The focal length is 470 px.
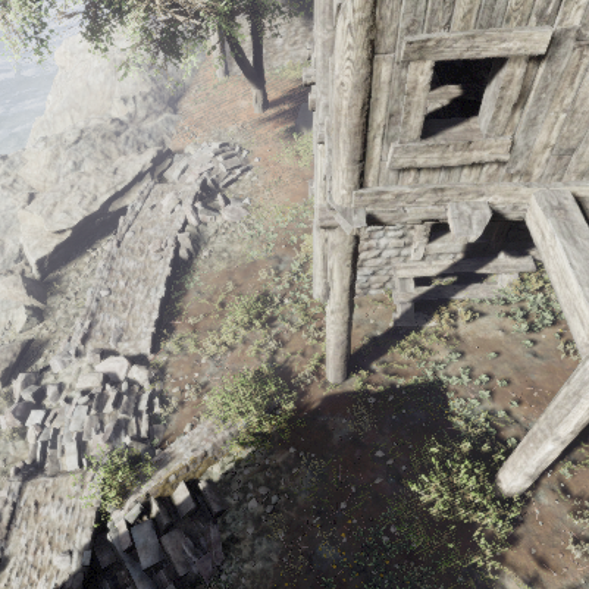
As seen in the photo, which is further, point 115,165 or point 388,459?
point 115,165

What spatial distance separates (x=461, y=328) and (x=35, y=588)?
9010mm

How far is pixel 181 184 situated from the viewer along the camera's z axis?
1574 cm

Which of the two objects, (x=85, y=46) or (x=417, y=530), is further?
(x=85, y=46)

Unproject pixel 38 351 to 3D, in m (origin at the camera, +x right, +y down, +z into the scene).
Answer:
(-6.62, 1.51, 12.06)

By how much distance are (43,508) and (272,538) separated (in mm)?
4451

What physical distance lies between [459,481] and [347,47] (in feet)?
19.1

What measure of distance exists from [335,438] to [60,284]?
32.5ft

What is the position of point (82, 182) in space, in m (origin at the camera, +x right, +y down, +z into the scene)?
(-7.21, -3.76, 16.24)

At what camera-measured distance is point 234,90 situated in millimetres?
21794

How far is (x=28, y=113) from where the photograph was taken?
94.7ft

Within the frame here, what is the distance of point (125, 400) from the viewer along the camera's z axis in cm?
988

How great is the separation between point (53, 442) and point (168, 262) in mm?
5376

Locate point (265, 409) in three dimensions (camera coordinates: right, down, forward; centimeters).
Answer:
(-57, 223, 894)

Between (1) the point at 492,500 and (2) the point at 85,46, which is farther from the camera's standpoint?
(2) the point at 85,46

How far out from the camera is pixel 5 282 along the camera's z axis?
13.3 metres

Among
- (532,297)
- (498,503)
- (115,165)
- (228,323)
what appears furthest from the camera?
(115,165)

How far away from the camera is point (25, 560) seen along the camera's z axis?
7.94 m

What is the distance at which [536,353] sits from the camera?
28.3 ft

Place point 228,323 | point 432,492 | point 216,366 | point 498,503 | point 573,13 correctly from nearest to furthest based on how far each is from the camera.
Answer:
point 573,13
point 498,503
point 432,492
point 216,366
point 228,323

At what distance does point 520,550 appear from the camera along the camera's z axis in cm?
650

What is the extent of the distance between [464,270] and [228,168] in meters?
9.59

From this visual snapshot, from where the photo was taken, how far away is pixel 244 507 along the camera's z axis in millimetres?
7997
